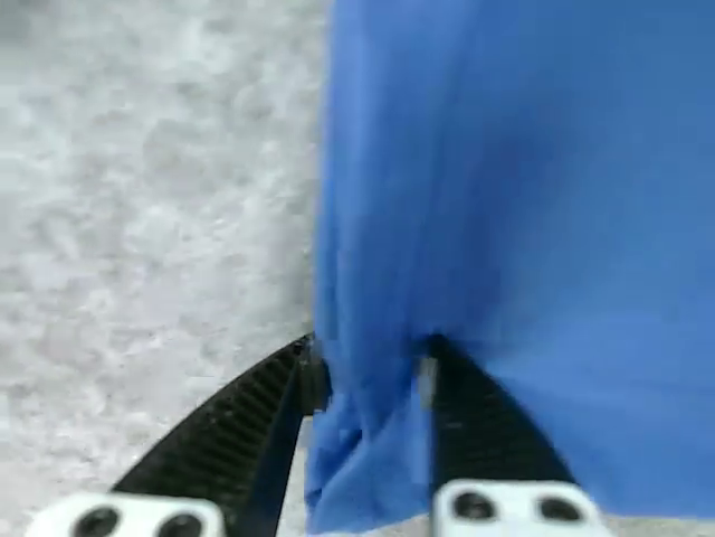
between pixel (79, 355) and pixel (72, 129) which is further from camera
pixel (79, 355)
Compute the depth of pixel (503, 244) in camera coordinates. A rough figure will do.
4 inches
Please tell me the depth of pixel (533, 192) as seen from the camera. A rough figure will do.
4 inches
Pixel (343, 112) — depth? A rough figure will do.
3 inches
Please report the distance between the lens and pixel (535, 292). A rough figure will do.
4 inches
